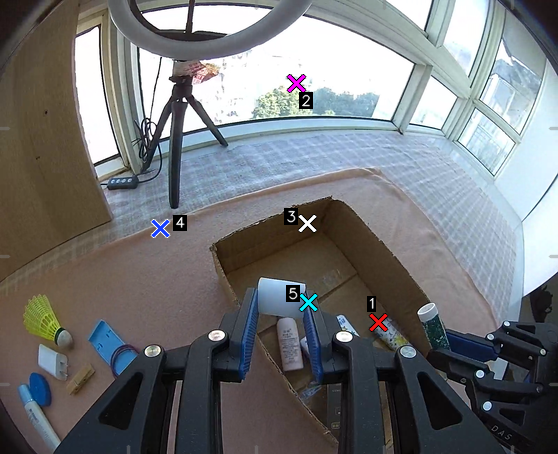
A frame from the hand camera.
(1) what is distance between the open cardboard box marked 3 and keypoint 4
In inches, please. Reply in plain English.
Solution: The distance is about 8.0 inches.
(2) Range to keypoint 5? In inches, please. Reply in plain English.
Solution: Approximately 4.1 inches.
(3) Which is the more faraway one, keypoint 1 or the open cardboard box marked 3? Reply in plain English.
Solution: The farther one is the open cardboard box marked 3.
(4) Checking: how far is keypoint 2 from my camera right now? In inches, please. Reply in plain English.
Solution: It's roughly 16.9 inches from the lens.
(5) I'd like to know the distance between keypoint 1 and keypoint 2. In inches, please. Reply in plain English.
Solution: Roughly 20.8 inches.
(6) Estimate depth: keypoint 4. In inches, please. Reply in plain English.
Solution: That's 10.6 inches.
